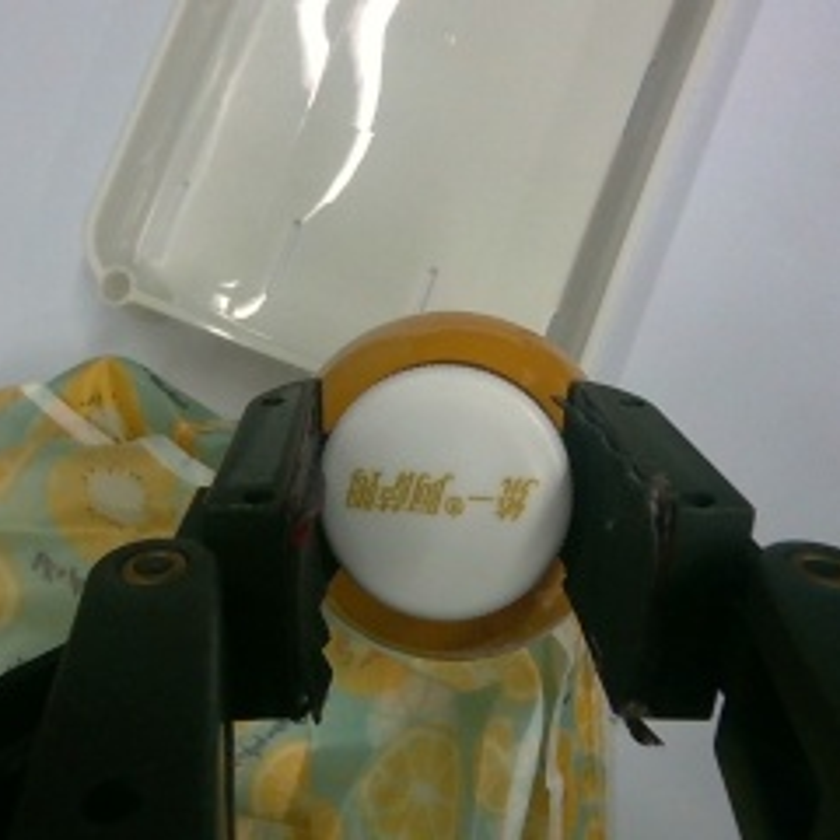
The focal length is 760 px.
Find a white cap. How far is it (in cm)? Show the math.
Location: (442, 453)
Endpoints: (446, 365), (446, 617)
Size in pixels = 617 − 365 = 252 px
Physical size ≈ 3.2 cm
Distance = focal length × physical size ÷ size in pixels = 760 × 3.2 ÷ 252 = 9.7 cm
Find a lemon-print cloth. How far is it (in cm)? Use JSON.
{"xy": [453, 750], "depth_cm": 28.4}
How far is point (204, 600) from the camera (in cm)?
6.9
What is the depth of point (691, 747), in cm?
30.8
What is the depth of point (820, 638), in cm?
6.2
